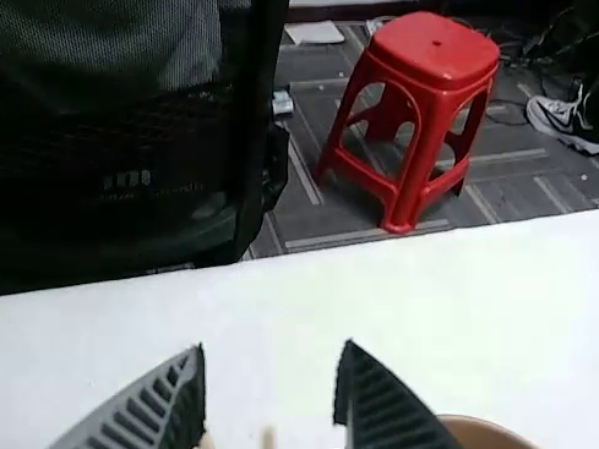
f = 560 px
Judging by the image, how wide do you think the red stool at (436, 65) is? approximately 0.38 meters
